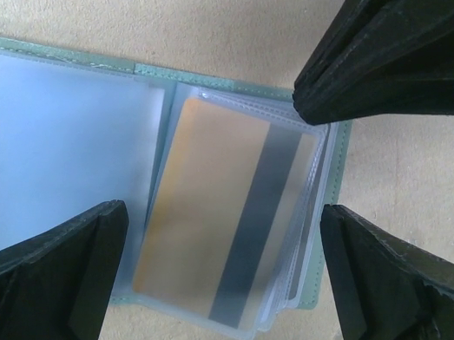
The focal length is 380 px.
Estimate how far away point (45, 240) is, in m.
0.099
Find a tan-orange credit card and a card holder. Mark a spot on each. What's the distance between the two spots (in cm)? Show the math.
Tan-orange credit card: pixel (238, 162), depth ≈ 14.9 cm
Card holder: pixel (72, 117), depth ≈ 14.0 cm
Difference across the image ≈ 6.4 cm
Depth difference = 14.9 − 14.0 = 0.9 cm
Straight-line distance = √(difference across the image² + depth difference²) = √(6.4² + 0.9²) = 6.5 cm
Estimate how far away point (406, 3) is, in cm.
8.5
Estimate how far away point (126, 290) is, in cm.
16.3
